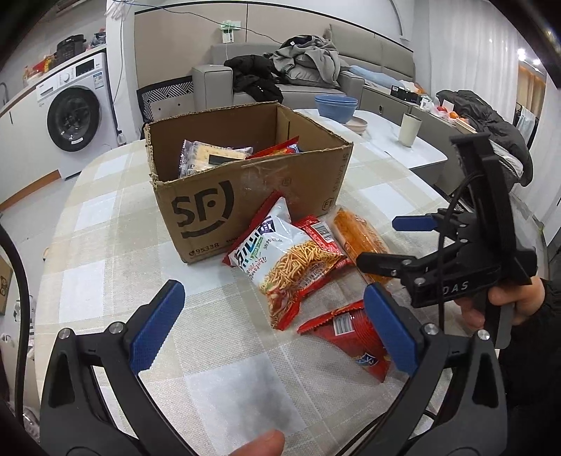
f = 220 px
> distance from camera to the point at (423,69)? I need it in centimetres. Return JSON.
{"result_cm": 288.0}
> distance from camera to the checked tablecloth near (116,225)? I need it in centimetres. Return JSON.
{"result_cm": 29.8}
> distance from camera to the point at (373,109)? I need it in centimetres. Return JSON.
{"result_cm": 184.7}
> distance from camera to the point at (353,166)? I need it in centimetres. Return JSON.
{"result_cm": 48.3}
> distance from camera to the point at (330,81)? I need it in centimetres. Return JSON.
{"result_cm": 214.8}
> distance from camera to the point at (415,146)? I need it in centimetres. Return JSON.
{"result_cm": 110.9}
